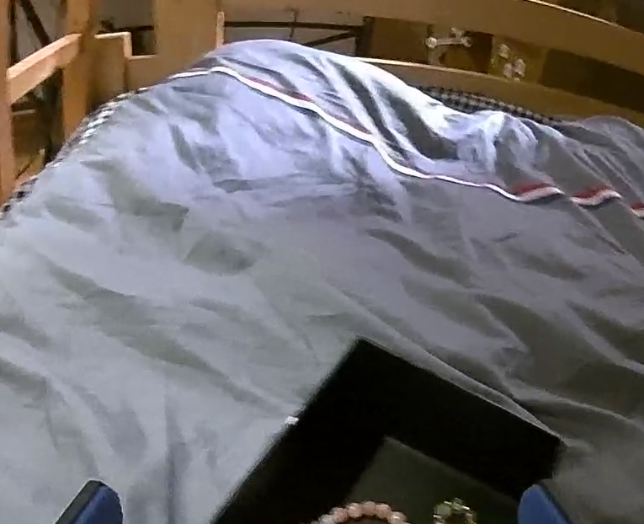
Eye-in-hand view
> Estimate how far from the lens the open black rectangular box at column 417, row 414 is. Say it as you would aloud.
twenty-six centimetres
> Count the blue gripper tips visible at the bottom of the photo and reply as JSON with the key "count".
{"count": 2}
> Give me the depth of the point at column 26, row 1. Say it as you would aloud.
one hundred thirty-seven centimetres
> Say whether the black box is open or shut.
Open
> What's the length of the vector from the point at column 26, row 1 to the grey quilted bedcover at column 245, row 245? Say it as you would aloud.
one hundred sixty-two centimetres
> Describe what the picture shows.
An open black box holding a pink beaded loop and another small beaded item sits on a wrinkled grey bedcover with a red and white stripe, with a wooden frame behind and two blue gripper tips at the bottom edge.
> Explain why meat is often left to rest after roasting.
Resting lets the juices settle back through the meat, so less is lost when it is carved.
